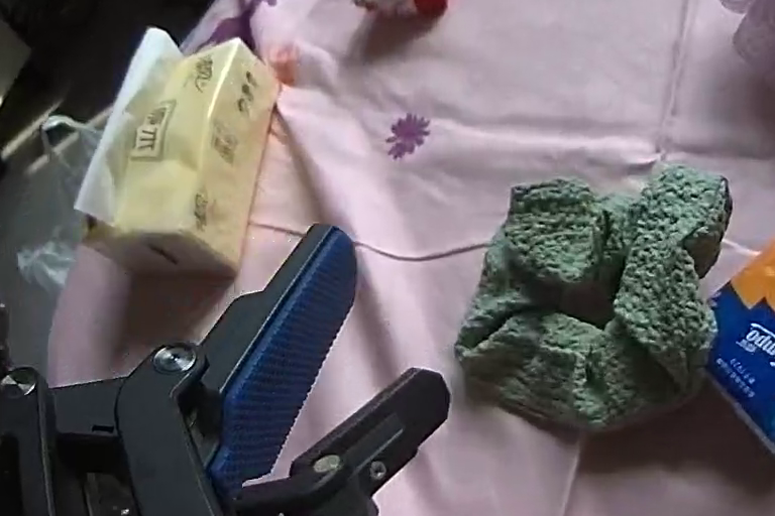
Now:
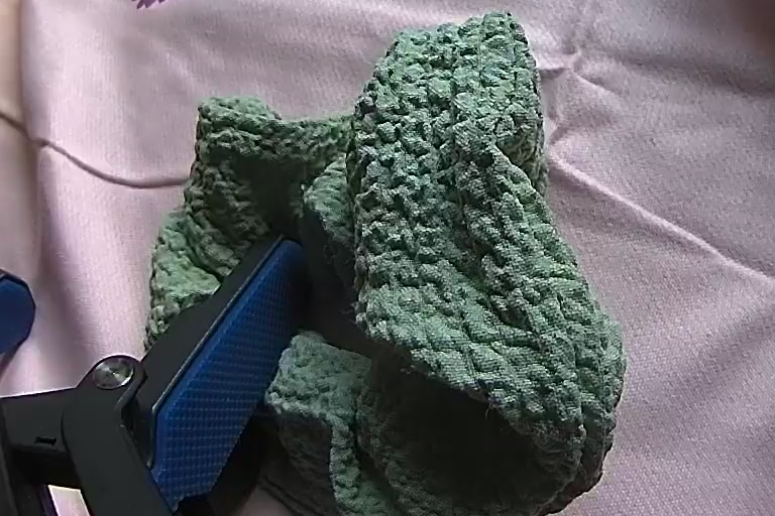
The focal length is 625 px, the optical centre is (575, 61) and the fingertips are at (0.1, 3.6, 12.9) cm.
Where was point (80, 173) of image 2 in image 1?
[382, 258]
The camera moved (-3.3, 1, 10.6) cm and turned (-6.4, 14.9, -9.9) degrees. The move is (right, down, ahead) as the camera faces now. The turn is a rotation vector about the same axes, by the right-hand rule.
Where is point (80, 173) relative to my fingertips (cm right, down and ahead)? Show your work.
In image 1: (382, 258)
Lens distortion: too large to triangulate
Estimated depth ≈ 11.1 cm
Right of the camera ≈ -11.7 cm
Down from the camera ≈ 2.7 cm
From the fingertips = (right, down, depth) − fingertips = (-11.7, 2.7, 11.1) − (0.1, 3.6, 12.9) = (-11.8, -0.9, -1.8) cm
If I closed now, would that point be between the fingertips? no
